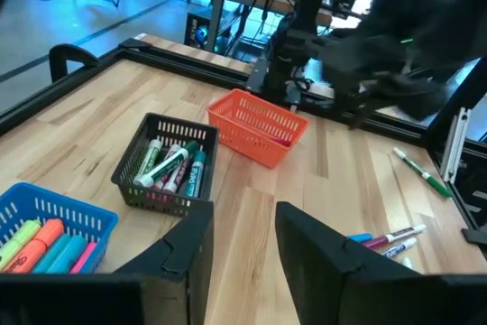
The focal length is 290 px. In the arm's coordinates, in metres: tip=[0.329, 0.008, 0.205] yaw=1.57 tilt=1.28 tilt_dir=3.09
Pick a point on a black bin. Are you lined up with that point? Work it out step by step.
Black bin: pixel (173, 130)
Going straight down, the gripper lands: below the picture
Error right in the picture ≈ -0.058 m
Error up in the picture ≈ 0.315 m
Picture right, in the arm's axes = (cos(yaw), sin(yaw)) = (cos(1.57), sin(1.57)) = (0.001, 1.000)
Picture up, in the arm's axes = (-sin(yaw), cos(yaw)) = (-1.000, 0.001)
Move = error right · picture right + error up · picture up = -0.058 · (0.001, 1.000) + 0.315 · (-1.000, 0.001) = (-0.315, -0.058) m
New position = tip + move = (0.329, 0.008) + (-0.315, -0.058) = (0.014, -0.050) m
Length of the move = √((-0.315)² + (-0.058)²) = 0.320 m
Lined up (within 0.02 m)? 0.320 ≥ 0.02, so no
